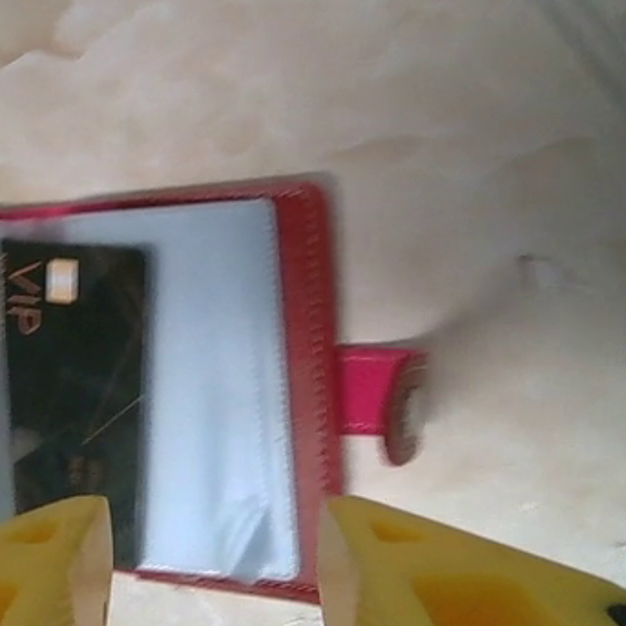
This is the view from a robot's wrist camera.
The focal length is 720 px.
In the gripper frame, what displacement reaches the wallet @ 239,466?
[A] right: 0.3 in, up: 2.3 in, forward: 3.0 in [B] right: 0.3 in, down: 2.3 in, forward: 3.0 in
B
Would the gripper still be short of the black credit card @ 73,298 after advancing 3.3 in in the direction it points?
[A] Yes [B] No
A
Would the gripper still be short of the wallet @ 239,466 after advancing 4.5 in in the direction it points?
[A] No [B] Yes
A
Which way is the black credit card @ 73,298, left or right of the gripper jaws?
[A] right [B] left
B
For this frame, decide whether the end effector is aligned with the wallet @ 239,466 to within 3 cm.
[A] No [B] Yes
A
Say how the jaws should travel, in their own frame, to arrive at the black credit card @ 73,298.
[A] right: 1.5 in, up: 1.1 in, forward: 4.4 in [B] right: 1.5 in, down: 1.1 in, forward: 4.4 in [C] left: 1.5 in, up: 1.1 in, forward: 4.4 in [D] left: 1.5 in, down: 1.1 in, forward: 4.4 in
D
